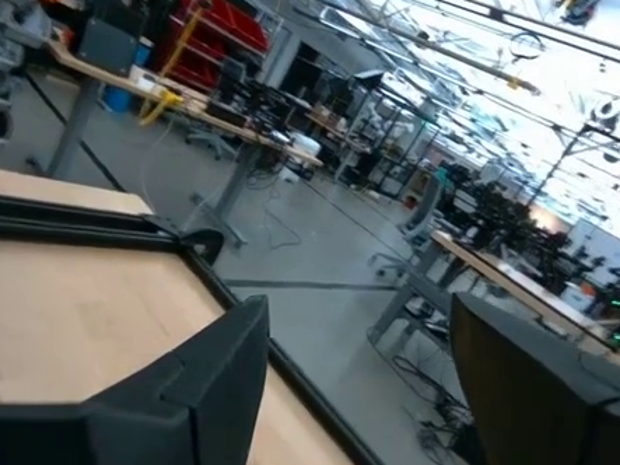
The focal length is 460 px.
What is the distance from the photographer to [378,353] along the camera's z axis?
2.78m

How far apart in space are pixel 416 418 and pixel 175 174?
255.4 cm

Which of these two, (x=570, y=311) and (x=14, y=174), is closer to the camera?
(x=14, y=174)

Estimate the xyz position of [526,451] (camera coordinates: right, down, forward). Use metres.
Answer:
(0.036, 0.036, 0.073)

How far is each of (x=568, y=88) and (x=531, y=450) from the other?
5099 millimetres

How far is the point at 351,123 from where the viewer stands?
5429 millimetres

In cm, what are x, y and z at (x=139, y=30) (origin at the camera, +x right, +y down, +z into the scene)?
(-79.8, -94.6, 208.0)

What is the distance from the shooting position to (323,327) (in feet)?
8.89

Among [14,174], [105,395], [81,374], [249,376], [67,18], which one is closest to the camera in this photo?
[105,395]

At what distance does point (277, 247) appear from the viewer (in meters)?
3.50

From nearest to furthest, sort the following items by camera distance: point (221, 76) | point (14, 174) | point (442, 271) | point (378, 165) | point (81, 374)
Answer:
point (81, 374)
point (14, 174)
point (442, 271)
point (221, 76)
point (378, 165)

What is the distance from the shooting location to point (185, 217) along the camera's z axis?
118.26 inches

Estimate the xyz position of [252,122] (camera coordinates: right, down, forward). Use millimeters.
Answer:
(-358, -686, 2796)

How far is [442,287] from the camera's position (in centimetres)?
290.1

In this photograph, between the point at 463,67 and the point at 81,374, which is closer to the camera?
the point at 81,374

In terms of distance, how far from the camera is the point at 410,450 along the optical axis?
2.05 m

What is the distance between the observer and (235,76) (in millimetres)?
4551

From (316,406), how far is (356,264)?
3674mm

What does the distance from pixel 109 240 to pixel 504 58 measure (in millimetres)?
5033

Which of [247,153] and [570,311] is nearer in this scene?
[570,311]

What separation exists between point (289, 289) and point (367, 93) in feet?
10.71

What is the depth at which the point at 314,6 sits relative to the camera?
5.42 meters

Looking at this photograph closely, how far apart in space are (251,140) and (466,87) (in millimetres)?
3176
